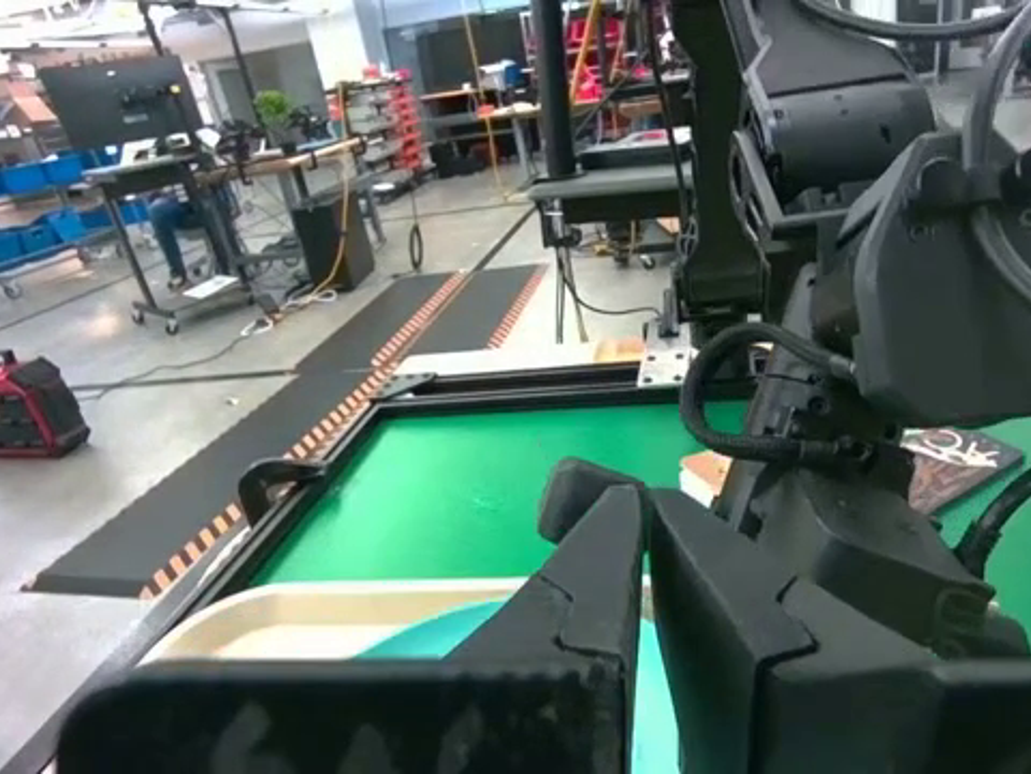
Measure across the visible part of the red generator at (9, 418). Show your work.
Actual size ~ 44.0 cm
Endpoints: (9, 351), (9, 456)
Size in pixels = 456 - 351 = 105 px
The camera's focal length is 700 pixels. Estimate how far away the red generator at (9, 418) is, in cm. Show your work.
Distance = focal length * actual size / size in pixels = 700 * 44.0 / 105 = 293.3 cm
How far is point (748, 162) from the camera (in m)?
0.279
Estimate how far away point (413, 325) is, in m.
3.539
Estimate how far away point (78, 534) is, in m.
2.257
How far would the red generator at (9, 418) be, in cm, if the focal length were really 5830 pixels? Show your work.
Distance = focal length * actual size / size in pixels = 5830 * 44.0 / 105 = 2443.0 cm
